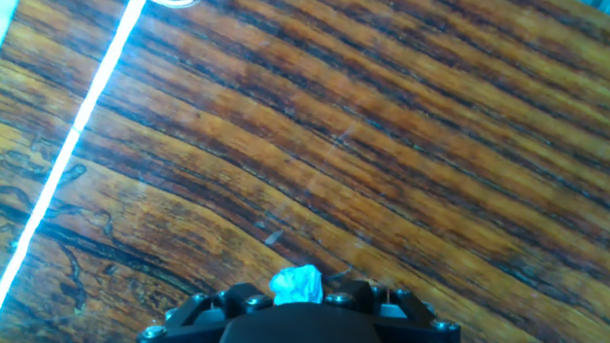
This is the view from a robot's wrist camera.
Operator: Estimate the distance between the camera and the surface at (573, 254). I need it in inches. A rough figure will do.
Robot: around 11 in
Operator: i need the depth for the surface at (472, 107)
I need it in inches. A rough figure will do.
Robot: around 10 in
Operator: How long would a straight line from the surface at (573, 254) to the surface at (544, 286) be? I need it in inches. A rough figure will do.
Robot: around 1 in
Operator: 20 in: is the surface at (125, 172) farther than that from the camera? Answer yes or no.
Robot: no
Operator: Looking at this photo, what's the depth of the surface at (307, 276)? I need it in inches. A rough figure will do.
Robot: around 11 in
Operator: Depth of the surface at (544, 286) from the viewer? I need it in inches. A rough figure will do.
Robot: around 11 in
Operator: Could you estimate how far the surface at (59, 93) is from the camera? I need it in inches. A rough figure will do.
Robot: around 12 in
